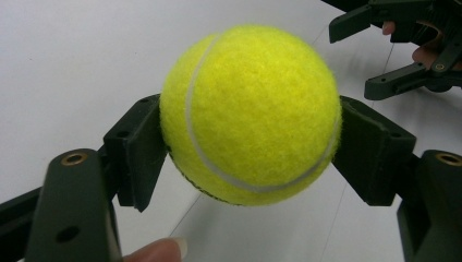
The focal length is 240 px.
I'd like to know the width of the yellow-green tennis ball.
6.5 cm.
distance from camera to the yellow-green tennis ball?
7.4 cm.
